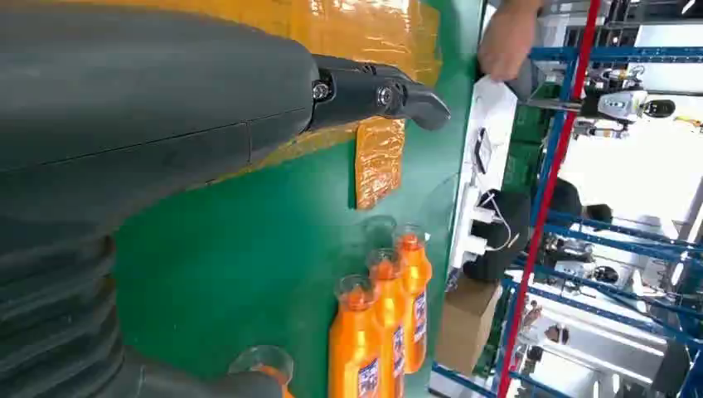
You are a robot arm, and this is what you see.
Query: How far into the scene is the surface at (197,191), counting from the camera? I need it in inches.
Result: About 11.1 inches.
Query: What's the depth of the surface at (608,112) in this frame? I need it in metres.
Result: About 3.237 metres.
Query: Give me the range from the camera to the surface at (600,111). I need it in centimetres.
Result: About 327.2 centimetres.
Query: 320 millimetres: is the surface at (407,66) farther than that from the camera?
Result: Yes.
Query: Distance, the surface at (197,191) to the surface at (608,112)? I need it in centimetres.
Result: About 392.0 centimetres.
